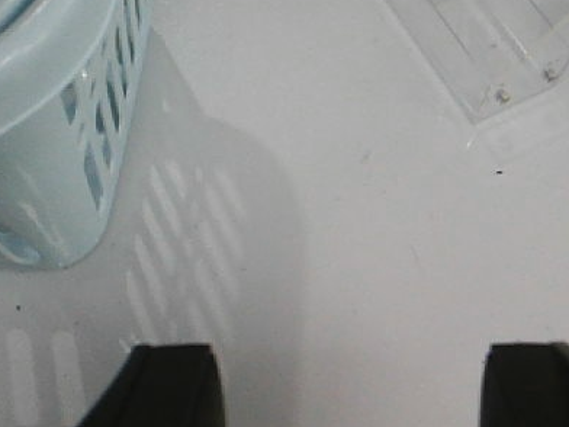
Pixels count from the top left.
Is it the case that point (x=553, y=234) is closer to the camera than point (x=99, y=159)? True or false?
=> False
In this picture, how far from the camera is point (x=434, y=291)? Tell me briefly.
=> Point (x=434, y=291) has a depth from the camera of 338mm.
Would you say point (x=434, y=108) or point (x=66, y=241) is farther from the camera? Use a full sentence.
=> Of point (x=434, y=108) and point (x=66, y=241), the more remote from the camera is point (x=434, y=108).
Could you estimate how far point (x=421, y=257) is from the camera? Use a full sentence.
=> The distance between the camera and point (x=421, y=257) comes out to 345mm.
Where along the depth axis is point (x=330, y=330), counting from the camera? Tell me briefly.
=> The range from the camera to point (x=330, y=330) is 330mm.
